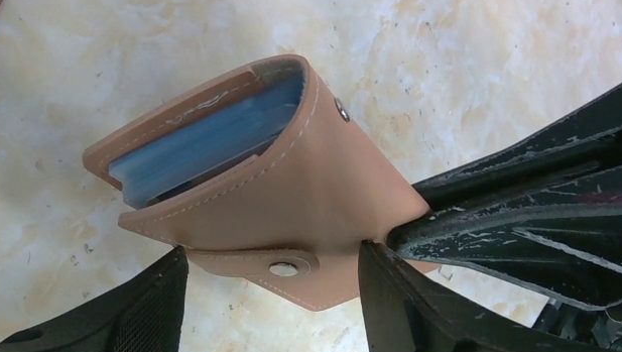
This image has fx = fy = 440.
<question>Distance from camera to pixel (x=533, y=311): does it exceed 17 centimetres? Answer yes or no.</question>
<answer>Yes.</answer>
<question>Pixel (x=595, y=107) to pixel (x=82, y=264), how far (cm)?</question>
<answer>19.2 centimetres.</answer>
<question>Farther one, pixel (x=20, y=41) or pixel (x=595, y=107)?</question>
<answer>Pixel (x=20, y=41).</answer>
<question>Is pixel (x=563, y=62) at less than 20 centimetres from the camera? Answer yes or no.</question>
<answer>No.</answer>
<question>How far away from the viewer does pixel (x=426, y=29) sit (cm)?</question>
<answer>30.3 centimetres.</answer>
